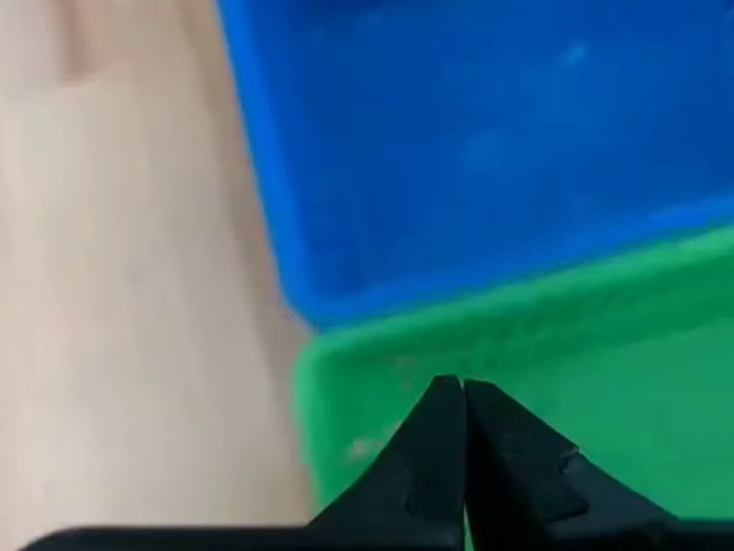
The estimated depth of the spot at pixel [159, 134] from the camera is 8.0 inches.
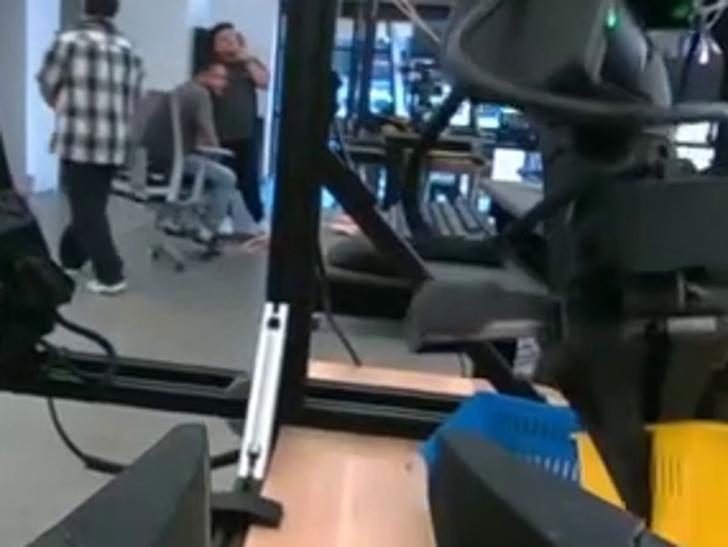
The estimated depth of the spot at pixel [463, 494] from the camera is 3.7 inches.
